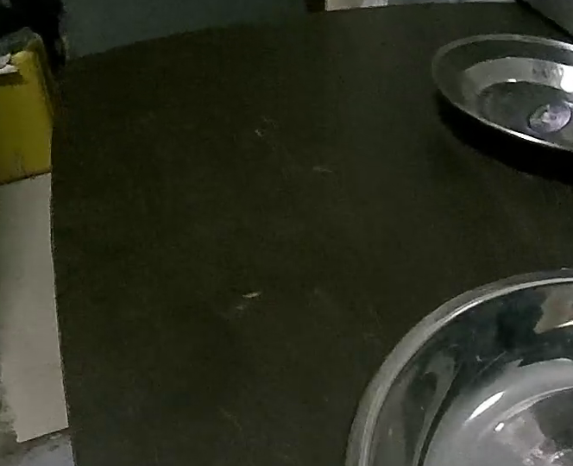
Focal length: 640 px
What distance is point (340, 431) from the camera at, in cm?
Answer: 21.5 centimetres
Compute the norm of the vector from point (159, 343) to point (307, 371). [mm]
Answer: 62 millimetres
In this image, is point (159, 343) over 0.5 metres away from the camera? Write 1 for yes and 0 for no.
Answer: 0
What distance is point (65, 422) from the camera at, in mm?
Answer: 1085 millimetres
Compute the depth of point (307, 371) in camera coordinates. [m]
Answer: 0.236 metres
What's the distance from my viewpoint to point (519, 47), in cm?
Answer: 40.8 centimetres
